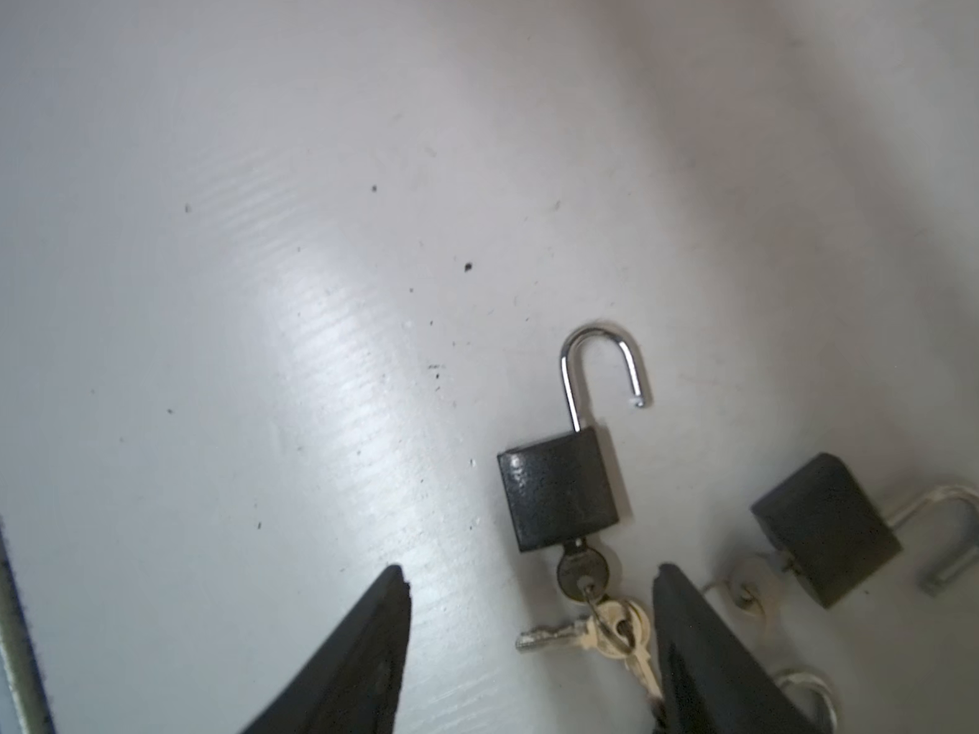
How far forward until the jaws are level with the padlock at (551,473)? Reply in plain English.
35 millimeters more.
